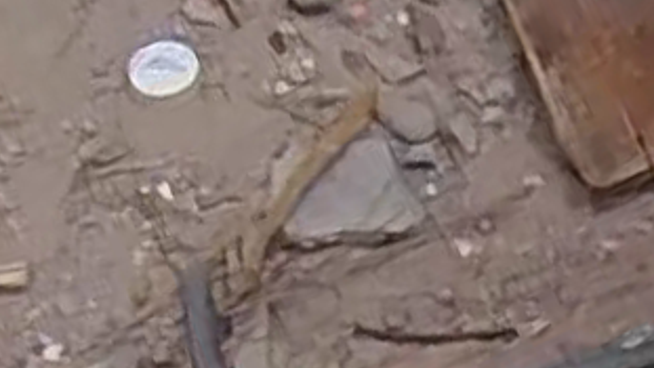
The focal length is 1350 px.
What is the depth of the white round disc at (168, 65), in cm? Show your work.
Edges: (125, 68), (201, 68)
True span ≈ 4.3 cm
Apparent span = 201 - 125 = 76 px
Depth = focal length × true span / apparent span = 1350 × 4.3 / 76 = 76.4 cm
